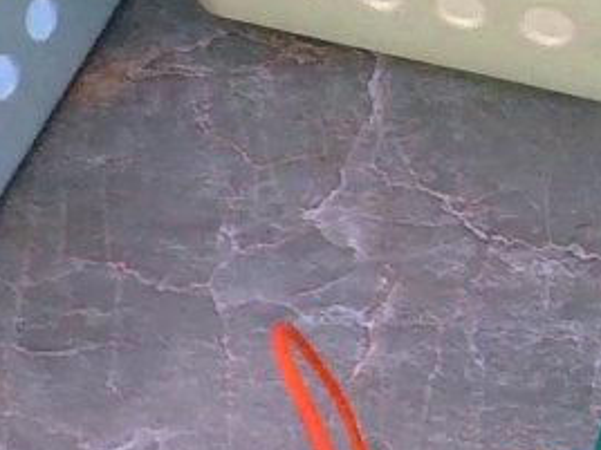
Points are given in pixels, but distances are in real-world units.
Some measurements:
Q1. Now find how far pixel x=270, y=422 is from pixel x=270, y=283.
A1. 2.7cm.

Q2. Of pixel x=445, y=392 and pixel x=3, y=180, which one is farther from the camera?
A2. Pixel x=3, y=180.

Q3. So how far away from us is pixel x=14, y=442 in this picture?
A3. 16.0cm.

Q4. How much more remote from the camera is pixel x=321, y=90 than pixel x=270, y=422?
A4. 3.1cm.

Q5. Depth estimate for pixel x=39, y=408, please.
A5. 16.2cm.

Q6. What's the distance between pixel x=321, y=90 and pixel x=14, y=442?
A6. 9.3cm.

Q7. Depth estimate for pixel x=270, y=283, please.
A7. 16.6cm.

